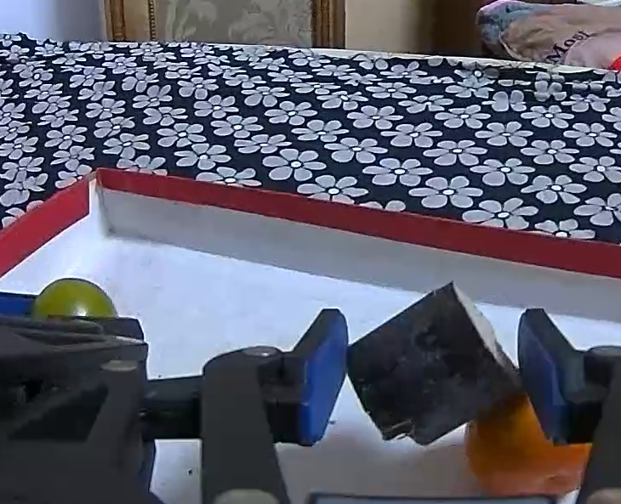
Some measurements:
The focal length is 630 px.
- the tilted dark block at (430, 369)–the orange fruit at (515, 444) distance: 2.7 centimetres
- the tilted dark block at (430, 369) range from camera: 13.7 centimetres
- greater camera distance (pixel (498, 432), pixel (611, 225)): pixel (611, 225)
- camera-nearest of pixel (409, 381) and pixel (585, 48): pixel (409, 381)
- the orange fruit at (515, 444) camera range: 13.5 centimetres
